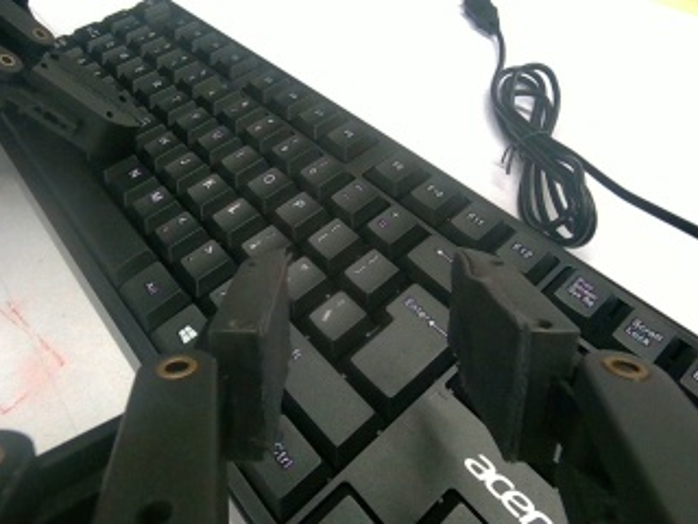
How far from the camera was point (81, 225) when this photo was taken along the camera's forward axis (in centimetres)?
17.6

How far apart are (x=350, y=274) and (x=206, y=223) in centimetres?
6.1

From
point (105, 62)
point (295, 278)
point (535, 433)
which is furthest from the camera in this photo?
point (105, 62)

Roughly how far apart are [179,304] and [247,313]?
86 mm

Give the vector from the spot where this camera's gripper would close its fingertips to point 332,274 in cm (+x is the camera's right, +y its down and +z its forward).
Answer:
(-0.9, -0.2, 4.5)

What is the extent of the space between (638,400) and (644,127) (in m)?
0.214

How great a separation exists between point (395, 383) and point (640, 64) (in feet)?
0.795

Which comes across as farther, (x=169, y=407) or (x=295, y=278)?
(x=295, y=278)

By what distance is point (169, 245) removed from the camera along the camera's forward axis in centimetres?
16.5

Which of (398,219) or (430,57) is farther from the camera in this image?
(430,57)

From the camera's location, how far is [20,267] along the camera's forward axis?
186 millimetres

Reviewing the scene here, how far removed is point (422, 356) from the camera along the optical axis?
0.449 ft

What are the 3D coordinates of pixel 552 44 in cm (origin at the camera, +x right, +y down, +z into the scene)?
(11.8, -12.6, 27.8)

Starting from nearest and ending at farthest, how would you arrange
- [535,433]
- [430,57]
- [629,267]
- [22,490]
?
[22,490] → [535,433] → [629,267] → [430,57]

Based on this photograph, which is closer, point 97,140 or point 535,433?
point 535,433

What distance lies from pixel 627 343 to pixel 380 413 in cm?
7.2

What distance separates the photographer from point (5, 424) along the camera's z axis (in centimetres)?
14.7

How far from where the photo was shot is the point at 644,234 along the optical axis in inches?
7.49

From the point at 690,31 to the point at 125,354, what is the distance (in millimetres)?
346

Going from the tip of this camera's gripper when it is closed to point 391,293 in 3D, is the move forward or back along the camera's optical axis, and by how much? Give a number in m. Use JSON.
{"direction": "forward", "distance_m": 0.040}

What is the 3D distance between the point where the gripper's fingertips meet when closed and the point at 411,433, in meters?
0.044

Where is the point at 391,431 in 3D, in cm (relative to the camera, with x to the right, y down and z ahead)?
(1.1, 4.5, 12.8)

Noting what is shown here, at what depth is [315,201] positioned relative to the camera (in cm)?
17.4

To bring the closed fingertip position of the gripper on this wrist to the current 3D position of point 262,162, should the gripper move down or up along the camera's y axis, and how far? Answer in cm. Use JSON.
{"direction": "up", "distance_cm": 4.6}

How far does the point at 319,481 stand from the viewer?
0.398ft

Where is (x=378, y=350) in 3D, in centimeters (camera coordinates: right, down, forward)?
(0.8, 2.6, 13.8)

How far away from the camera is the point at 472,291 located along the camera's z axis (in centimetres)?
9.0
